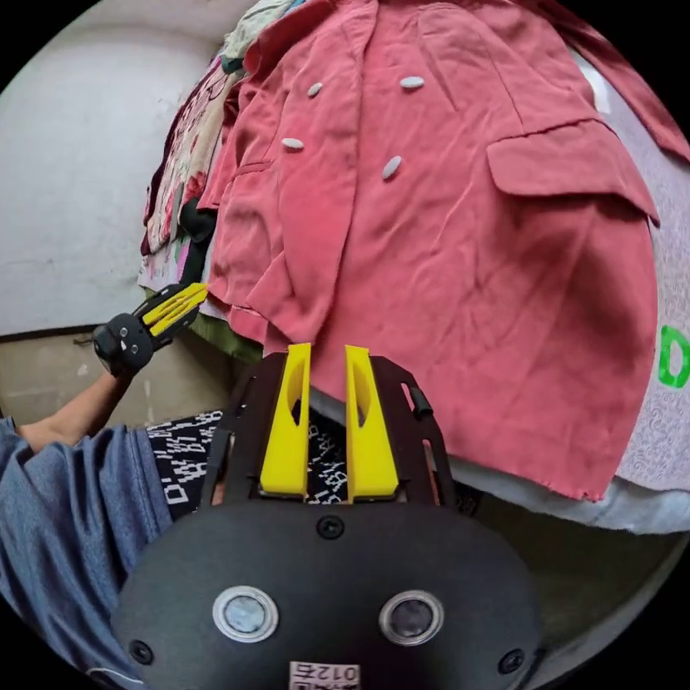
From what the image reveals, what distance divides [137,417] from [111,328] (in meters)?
2.287

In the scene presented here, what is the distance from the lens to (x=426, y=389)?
20.6 cm

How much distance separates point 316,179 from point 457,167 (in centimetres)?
16.9

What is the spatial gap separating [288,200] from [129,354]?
1.028ft

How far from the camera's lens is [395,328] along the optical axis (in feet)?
0.744

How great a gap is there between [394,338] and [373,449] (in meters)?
0.167

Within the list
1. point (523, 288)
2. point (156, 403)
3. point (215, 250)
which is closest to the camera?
point (523, 288)

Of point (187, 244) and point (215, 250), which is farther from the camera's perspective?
point (187, 244)

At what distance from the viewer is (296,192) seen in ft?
0.810

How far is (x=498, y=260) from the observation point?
0.161 metres

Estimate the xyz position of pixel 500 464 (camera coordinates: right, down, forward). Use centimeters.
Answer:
(13.5, 10.0, 16.1)

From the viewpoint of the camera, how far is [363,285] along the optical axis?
0.246m

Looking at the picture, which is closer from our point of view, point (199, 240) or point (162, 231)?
point (199, 240)

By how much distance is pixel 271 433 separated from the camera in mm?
71

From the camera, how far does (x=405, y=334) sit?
0.722 ft

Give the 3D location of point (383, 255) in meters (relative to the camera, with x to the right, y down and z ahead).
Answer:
(0.041, -0.093, 0.231)

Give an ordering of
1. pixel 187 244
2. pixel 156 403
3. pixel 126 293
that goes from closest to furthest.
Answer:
pixel 187 244 < pixel 126 293 < pixel 156 403

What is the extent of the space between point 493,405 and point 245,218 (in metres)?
0.453

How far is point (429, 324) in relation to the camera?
20.5 centimetres

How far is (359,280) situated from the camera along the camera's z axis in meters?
0.247

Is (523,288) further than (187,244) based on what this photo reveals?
No

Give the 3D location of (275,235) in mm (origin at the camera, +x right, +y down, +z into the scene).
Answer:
(-98, -161, 309)

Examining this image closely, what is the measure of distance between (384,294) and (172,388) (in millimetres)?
2402
